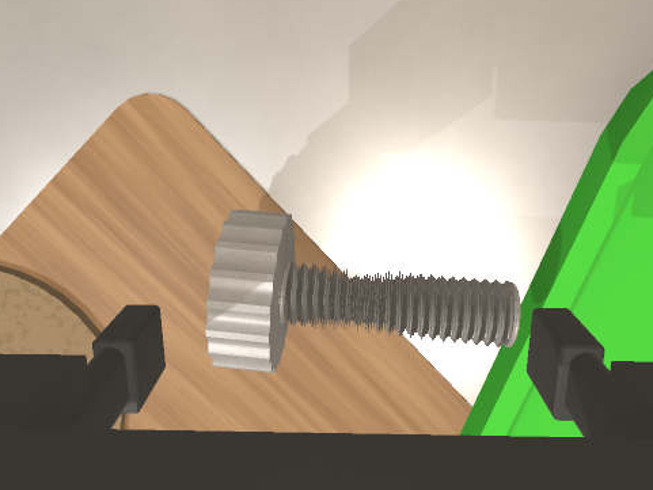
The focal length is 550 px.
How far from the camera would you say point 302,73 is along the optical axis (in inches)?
6.76

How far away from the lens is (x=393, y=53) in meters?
0.167

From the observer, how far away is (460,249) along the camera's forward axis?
0.186 metres

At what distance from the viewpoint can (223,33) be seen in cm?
17.0

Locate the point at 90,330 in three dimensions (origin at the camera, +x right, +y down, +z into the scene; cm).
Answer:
(-8.6, 3.1, 20.3)

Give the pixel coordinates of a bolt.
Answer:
(292, 293)

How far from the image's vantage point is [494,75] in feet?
0.548

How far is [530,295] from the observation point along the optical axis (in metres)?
0.184

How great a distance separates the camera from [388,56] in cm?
16.8

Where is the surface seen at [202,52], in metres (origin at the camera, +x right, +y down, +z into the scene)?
(-0.039, -0.061, 0.172)

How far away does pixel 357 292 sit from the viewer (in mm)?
161
